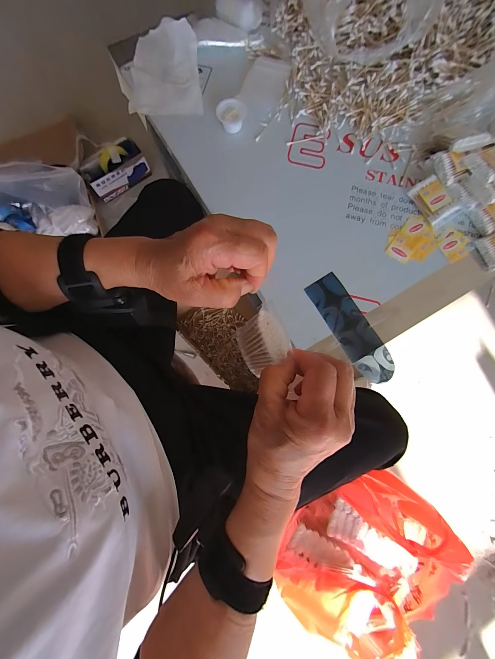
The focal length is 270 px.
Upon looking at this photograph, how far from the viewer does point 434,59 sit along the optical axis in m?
0.494

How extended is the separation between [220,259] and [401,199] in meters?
0.444

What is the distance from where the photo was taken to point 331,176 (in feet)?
1.624

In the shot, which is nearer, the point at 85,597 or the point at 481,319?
the point at 85,597

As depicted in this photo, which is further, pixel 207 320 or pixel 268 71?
pixel 207 320

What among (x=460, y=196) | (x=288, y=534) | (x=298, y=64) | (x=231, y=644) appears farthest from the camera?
(x=288, y=534)

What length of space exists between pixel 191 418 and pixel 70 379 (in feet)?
0.616

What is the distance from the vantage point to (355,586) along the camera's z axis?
0.526 metres

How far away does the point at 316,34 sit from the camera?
20.24 inches

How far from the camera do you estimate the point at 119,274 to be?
0.768 ft

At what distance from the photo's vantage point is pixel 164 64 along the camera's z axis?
1.726 feet

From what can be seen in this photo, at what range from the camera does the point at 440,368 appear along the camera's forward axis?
877 mm

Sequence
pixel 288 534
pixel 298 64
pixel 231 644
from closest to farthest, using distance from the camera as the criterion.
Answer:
pixel 231 644 → pixel 298 64 → pixel 288 534

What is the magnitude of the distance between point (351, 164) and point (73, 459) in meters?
0.588

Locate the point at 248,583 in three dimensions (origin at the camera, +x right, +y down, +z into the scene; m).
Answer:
(0.001, 0.185, 0.199)

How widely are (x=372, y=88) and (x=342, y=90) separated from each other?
53 mm

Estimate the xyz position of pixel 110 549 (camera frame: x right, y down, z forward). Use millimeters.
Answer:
(-73, 118, 147)

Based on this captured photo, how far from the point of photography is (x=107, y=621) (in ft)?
0.448

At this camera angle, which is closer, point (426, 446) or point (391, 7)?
point (391, 7)

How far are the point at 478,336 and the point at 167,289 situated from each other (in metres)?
1.072

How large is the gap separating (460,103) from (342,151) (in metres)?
0.223

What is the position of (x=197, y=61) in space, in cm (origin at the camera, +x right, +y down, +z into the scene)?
(-9.8, -52.5, 53.7)

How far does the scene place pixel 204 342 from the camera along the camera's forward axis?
2.879 ft
